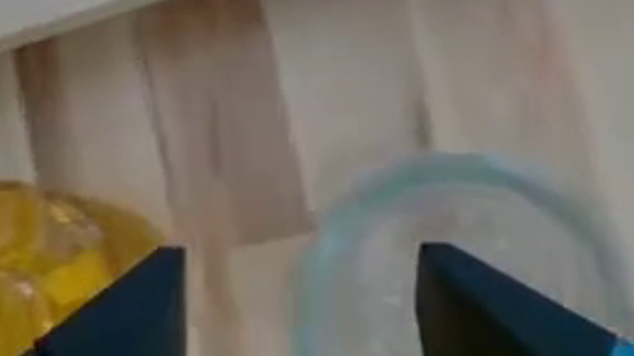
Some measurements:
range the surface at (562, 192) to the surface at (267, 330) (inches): 4.0
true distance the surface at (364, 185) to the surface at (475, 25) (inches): 2.4
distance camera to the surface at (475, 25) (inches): 10.0
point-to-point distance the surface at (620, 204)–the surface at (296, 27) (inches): 4.5
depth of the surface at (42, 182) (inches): 10.2
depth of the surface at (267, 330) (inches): 10.1
